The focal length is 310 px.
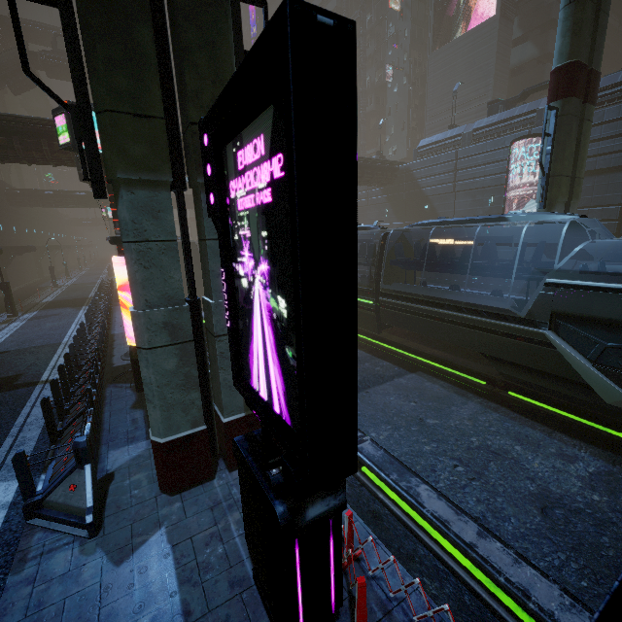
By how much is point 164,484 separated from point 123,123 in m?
6.18

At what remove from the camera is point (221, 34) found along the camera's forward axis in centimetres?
498

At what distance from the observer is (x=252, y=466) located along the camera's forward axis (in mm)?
3498

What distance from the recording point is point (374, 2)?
171 ft

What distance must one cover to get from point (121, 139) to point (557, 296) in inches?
411

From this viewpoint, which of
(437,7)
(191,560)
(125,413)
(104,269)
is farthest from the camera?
(104,269)

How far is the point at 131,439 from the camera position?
7.74m

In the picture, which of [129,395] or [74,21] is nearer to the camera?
[74,21]

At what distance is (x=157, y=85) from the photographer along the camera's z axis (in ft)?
15.3

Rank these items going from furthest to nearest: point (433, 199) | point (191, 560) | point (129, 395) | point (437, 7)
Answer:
point (437, 7)
point (433, 199)
point (129, 395)
point (191, 560)

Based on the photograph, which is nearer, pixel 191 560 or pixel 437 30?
pixel 191 560

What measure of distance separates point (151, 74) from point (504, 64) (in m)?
46.3

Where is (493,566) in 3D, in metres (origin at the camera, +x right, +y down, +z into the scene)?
(2.85, 3.99, 4.86)

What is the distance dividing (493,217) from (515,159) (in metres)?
18.9

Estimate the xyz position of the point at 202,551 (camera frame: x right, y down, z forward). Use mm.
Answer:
(-1703, 3780, 4887)

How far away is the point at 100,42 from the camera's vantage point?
14.0 feet

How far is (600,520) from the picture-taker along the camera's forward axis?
20.8 feet

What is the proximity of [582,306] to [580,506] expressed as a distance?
466 cm

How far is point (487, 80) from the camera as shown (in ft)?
116

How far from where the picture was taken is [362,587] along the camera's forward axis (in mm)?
3562

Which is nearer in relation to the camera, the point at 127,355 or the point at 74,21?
the point at 74,21

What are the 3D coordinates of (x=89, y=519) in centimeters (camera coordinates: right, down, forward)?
(-365, 344, 514)

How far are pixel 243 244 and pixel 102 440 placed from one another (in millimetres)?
7468
